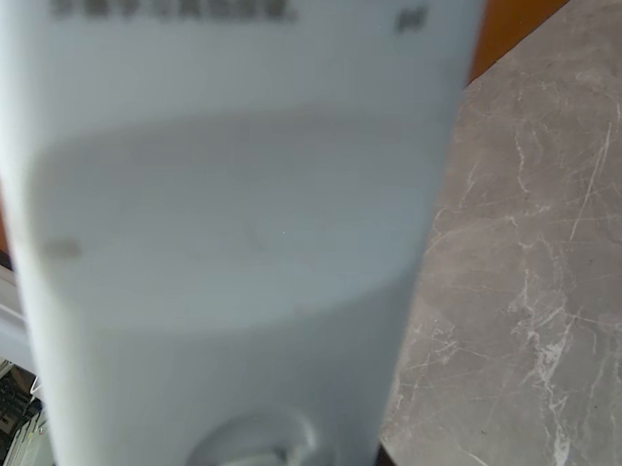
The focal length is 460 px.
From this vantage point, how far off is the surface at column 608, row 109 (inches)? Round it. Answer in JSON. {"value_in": 17}
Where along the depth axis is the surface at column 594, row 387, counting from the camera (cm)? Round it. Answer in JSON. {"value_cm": 31}
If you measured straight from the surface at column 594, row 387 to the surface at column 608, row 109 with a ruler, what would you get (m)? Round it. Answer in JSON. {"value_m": 0.24}
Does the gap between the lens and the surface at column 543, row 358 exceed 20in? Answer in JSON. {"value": false}
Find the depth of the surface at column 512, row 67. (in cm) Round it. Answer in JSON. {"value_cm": 57}
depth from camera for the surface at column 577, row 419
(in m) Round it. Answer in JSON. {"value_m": 0.31}
